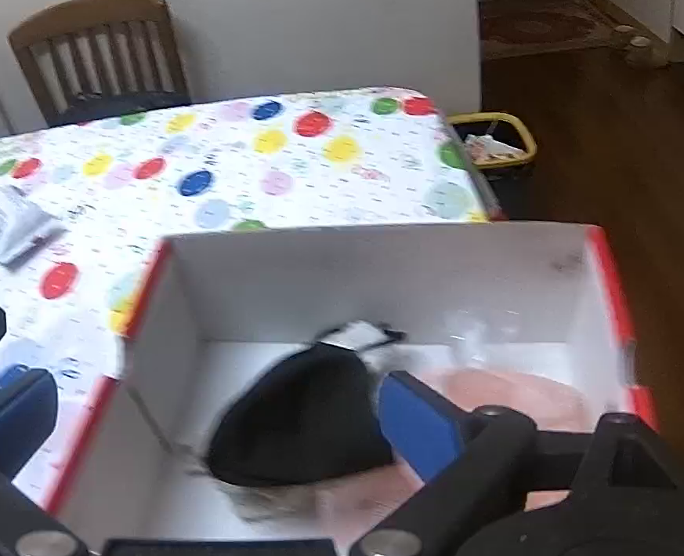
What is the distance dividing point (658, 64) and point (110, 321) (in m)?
2.529

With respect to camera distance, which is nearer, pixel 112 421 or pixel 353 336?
pixel 112 421

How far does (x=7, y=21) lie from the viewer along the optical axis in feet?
3.837

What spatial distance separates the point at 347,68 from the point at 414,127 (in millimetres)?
838

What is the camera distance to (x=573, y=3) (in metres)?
2.643

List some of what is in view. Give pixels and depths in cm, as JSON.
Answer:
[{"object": "wooden chair", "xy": [101, 53], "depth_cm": 126.1}, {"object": "yellow bin", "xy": [493, 139], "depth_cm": 143.7}, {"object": "red-and-white cardboard box", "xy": [375, 273], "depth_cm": 36.9}]

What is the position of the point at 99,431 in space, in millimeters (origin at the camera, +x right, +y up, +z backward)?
(-119, -79, -269)

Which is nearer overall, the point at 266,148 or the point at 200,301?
the point at 200,301

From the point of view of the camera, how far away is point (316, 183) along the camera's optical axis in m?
0.566

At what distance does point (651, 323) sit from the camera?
1292 millimetres

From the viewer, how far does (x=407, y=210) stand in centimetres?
52.3

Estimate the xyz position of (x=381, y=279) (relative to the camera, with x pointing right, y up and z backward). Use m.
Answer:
(0.025, -0.001, -0.372)

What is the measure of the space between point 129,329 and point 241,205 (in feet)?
0.854

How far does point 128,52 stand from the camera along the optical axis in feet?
4.135

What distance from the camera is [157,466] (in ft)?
1.110

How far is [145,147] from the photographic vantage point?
656 mm

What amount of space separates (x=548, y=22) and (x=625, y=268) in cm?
160.8
